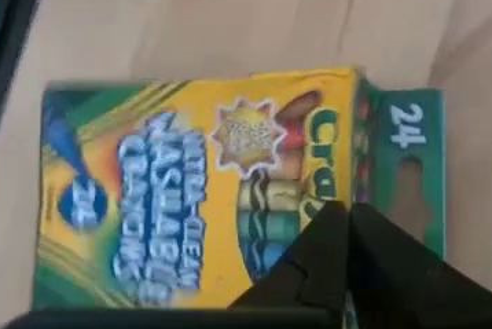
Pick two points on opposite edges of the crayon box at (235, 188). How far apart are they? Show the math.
Actual size ≈ 11.6 cm
Edge pixels: (40, 200), (444, 177)
Size in pixels = sqrt((444 - 40)^2 + (200 - 177)^2) = 405 px
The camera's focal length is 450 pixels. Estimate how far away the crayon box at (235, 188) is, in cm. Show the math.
Depth = focal length * actual size / size in pixels = 450 * 11.6 / 405 = 12.9 cm
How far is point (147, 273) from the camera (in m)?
0.120
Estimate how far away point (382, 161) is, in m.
0.124
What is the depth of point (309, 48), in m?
0.137
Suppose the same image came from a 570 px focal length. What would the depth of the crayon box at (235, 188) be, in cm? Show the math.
Depth = focal length * actual size / size in pixels = 570 * 11.6 / 405 = 16.3 cm
